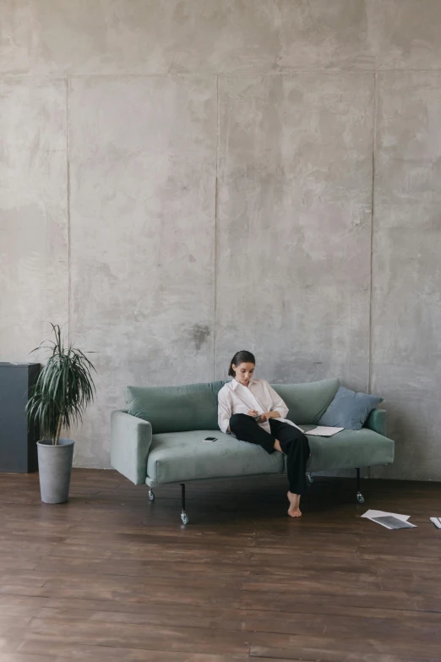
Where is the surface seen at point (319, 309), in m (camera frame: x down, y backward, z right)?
(-0.20, -5.84, 0.90)

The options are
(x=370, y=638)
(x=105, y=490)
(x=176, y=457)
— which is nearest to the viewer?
(x=370, y=638)

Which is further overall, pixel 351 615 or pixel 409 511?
pixel 409 511

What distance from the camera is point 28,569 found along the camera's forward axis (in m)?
3.60

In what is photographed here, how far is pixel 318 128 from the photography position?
5.80m

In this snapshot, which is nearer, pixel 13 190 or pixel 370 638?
pixel 370 638

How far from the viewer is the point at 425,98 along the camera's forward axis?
5.69 meters

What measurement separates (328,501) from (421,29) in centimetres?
416

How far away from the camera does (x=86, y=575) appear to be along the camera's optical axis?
3520mm

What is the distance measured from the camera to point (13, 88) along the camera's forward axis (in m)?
6.11

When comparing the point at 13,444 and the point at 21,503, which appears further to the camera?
the point at 13,444

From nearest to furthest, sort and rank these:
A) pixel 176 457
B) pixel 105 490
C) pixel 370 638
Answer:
pixel 370 638 < pixel 176 457 < pixel 105 490

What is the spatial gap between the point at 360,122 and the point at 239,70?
1196 mm

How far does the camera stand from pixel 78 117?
6035 mm

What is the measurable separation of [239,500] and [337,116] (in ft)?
11.4

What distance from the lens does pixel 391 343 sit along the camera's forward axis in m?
5.77

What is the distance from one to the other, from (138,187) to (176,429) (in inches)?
90.8

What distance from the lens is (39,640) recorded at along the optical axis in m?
2.81

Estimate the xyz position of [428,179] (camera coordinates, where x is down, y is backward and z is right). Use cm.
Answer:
(-134, -570, 185)

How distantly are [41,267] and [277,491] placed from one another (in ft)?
9.97

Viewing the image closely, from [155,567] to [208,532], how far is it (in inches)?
27.6

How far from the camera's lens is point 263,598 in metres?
3.24

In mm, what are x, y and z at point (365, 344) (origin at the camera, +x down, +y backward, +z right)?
(122, -5793, 1308)
